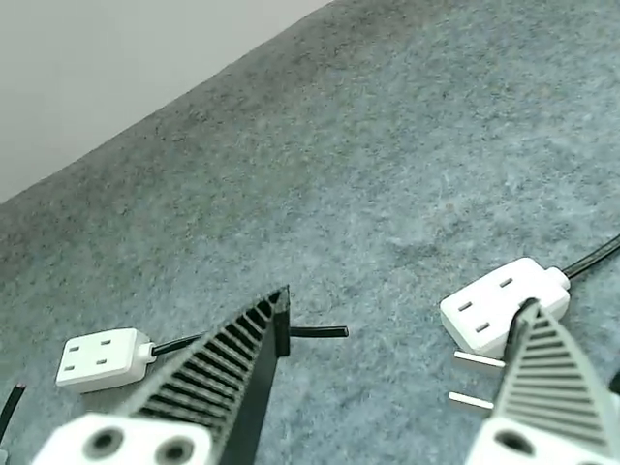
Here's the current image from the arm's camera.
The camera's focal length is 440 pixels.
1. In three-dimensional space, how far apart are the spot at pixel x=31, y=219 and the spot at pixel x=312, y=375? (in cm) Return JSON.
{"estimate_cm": 30.0}
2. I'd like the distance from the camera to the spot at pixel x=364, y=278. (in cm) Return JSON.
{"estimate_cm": 23.4}
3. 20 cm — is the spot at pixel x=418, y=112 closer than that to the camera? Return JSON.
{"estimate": false}
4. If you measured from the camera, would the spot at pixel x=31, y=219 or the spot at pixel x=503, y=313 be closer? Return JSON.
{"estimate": "spot at pixel x=503, y=313"}
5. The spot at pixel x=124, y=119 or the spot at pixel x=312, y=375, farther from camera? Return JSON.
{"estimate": "spot at pixel x=124, y=119"}
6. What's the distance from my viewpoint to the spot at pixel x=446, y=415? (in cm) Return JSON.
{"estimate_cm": 18.8}
